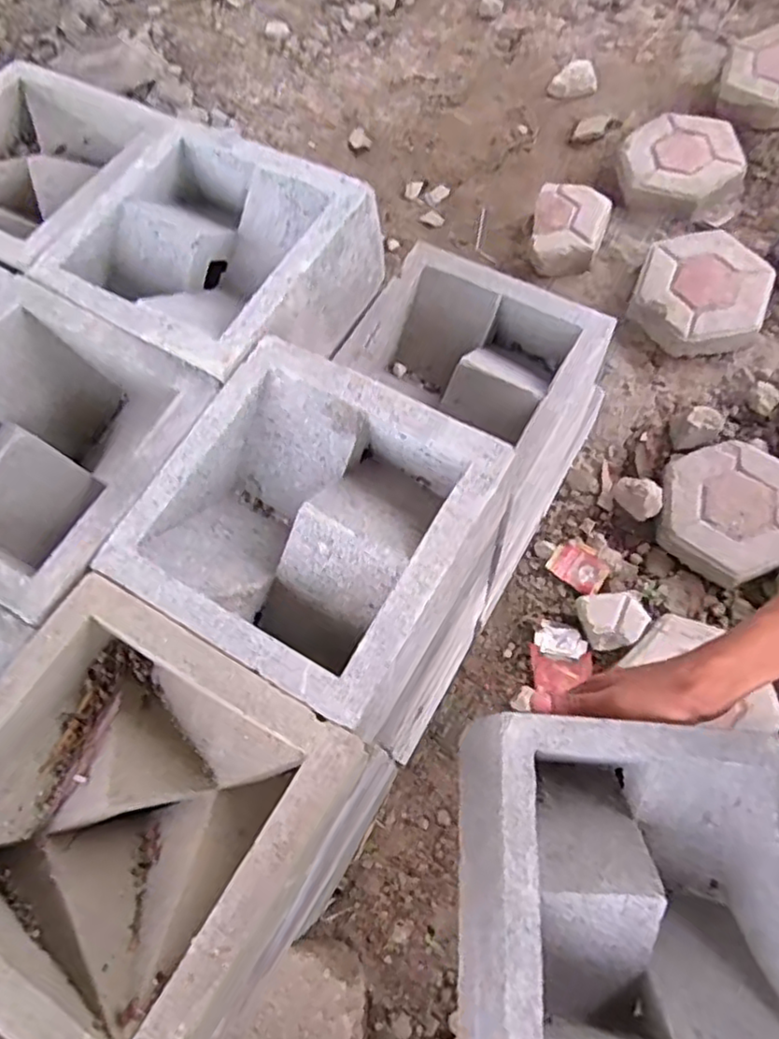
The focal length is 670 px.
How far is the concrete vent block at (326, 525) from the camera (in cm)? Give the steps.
Edge pixels: (166, 463), (469, 644)
Real span ≈ 23.5 cm
Apparent span = √((469 - 166)² + (644 - 463)²) = 353 px
Distance = focal length × real span / apparent span = 670 × 23.5 / 353 = 44.6 cm
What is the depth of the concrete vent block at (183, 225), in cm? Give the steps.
Edge pixels: (110, 186), (359, 318)
Real span ≈ 23.0 cm
Apparent span = √((359 - 110)² + (318 - 186)²) = 282 px
Distance = focal length × real span / apparent span = 670 × 23.0 / 282 = 54.6 cm
